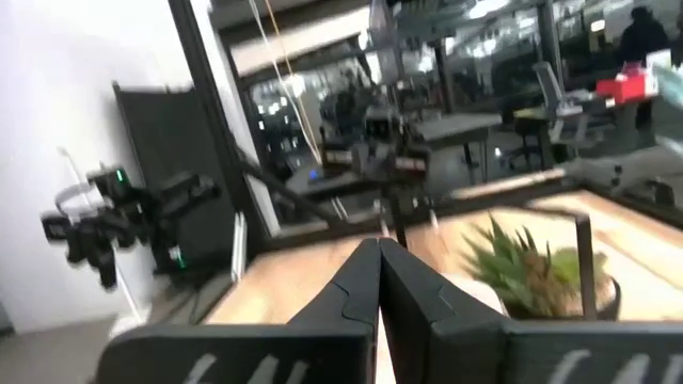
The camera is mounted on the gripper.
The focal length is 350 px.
Input: is the camera less than 1.5 m away from pixel <29, 187>
Reply YES or NO.
Output: NO
Input: Give me the range from the camera to pixel <311, 24>.
Output: 3.85 m
Input: Which is the closer of the two, pixel <641, 306> or pixel <73, 161>?
Output: pixel <641, 306>
Input: what is distance of pixel <449, 214> to the camera
Output: 0.79 m
Input: I need to know which of pixel <649, 86> and pixel <186, 262> is farther from the camera.
Output: pixel <649, 86>
